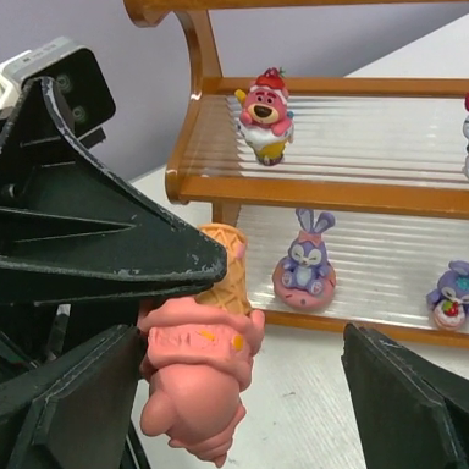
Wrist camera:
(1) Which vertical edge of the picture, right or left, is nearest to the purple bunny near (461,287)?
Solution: right
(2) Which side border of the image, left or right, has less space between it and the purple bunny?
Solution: right
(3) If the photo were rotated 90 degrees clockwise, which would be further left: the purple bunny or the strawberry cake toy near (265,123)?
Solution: the purple bunny
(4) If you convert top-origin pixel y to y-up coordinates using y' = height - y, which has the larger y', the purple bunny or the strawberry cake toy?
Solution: the strawberry cake toy
